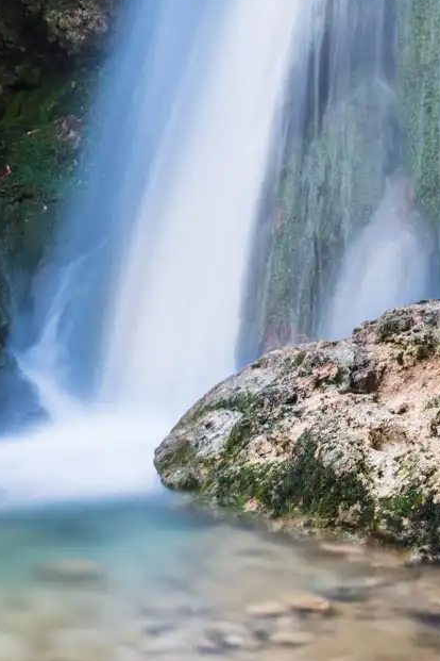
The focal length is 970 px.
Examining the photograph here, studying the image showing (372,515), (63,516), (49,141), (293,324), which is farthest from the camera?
(49,141)

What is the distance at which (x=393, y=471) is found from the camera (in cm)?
437

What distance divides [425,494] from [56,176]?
7.73 m

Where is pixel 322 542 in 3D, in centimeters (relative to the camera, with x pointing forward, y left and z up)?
(425, -44, -93)

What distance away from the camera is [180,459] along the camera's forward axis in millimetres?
5630

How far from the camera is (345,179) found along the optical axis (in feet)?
29.3

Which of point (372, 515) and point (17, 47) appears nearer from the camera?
point (372, 515)

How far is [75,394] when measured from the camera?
29.5 feet

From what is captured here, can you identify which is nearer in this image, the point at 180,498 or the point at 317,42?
the point at 180,498

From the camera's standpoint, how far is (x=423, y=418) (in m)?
4.59

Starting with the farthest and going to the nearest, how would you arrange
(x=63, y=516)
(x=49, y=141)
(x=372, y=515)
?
(x=49, y=141)
(x=63, y=516)
(x=372, y=515)

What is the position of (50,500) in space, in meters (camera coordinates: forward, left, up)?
(5.47, 0.98, -0.99)

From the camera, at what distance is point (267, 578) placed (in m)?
3.77

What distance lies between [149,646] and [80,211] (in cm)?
810

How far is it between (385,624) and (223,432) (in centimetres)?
231

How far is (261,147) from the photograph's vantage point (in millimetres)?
9604

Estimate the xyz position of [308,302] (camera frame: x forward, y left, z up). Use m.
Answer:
(8.65, -0.76, 0.23)

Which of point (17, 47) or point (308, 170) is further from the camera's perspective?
point (17, 47)

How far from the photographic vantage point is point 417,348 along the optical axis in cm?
516

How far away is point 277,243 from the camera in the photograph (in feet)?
29.6

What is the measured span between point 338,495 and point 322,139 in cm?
542

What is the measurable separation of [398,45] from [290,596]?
6.90 m

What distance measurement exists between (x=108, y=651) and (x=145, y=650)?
4.6 inches
